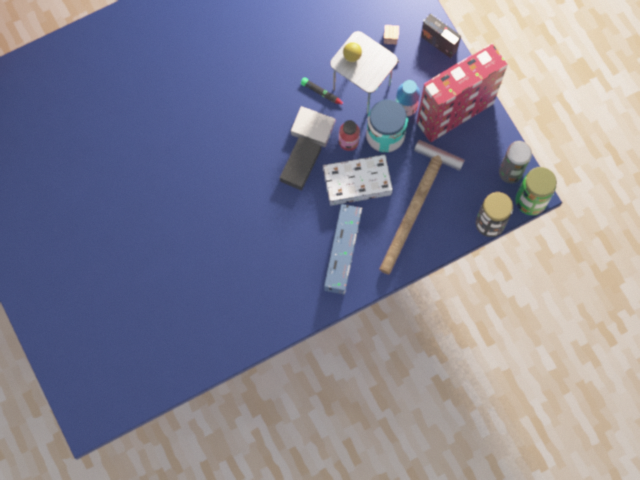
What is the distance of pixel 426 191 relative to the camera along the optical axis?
2.672 metres

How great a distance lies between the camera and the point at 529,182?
8.380 ft

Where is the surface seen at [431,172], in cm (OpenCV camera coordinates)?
(24.5, -14.8, 268.0)

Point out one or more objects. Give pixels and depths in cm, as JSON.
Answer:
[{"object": "bottle", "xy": [349, 135], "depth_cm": 264.8}, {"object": "box", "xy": [343, 249], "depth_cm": 261.7}]

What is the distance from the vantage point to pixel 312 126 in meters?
2.707

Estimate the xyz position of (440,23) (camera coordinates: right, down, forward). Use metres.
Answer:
(0.269, -0.483, 2.718)

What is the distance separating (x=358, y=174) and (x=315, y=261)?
21.3 cm

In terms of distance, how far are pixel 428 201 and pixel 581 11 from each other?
1.158 m

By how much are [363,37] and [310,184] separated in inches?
13.45

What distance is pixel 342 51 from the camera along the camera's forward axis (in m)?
2.633

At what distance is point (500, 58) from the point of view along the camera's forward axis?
2544 millimetres

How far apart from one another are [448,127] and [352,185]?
25.4 cm

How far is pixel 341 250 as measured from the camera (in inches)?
103.00

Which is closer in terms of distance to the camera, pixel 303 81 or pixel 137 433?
pixel 303 81

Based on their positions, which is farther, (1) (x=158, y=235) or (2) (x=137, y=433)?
(2) (x=137, y=433)

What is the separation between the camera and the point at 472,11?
354.6 centimetres

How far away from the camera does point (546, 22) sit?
11.600 ft

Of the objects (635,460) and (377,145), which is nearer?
(377,145)
